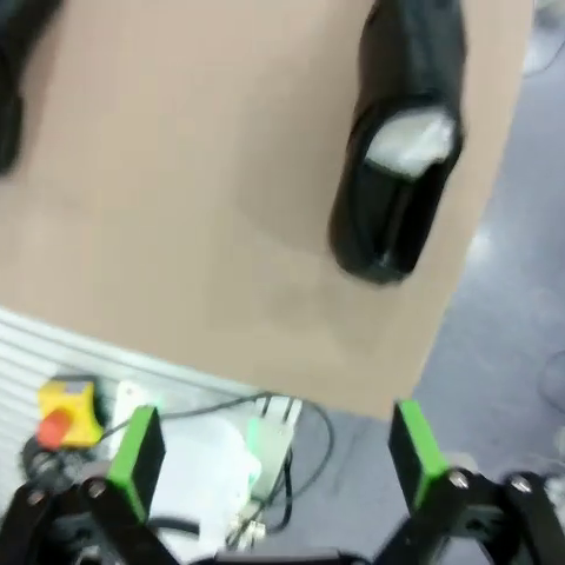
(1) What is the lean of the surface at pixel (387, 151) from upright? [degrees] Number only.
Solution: 24
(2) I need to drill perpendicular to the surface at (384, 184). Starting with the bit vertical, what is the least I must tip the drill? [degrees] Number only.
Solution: 5
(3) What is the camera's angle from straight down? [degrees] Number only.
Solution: 16
